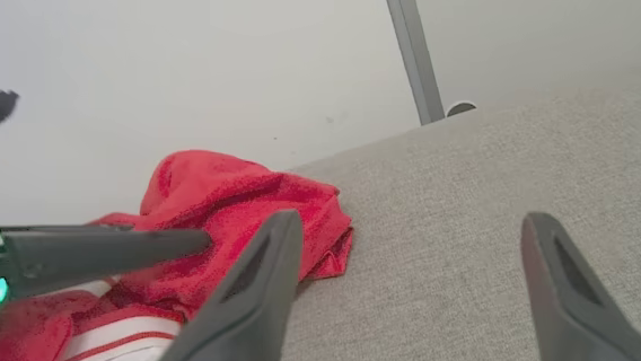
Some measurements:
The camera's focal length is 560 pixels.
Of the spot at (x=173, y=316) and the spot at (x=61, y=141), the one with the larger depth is the spot at (x=61, y=141).
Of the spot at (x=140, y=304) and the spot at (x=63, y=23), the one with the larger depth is the spot at (x=63, y=23).
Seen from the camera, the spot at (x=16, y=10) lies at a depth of 56.2 cm.
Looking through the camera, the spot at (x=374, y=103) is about 63.0 cm away.
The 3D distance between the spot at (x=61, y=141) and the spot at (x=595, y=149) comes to 52.8 cm.
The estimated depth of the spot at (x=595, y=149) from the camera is 32.6 cm.
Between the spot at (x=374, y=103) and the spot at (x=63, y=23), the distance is 32.1 cm.
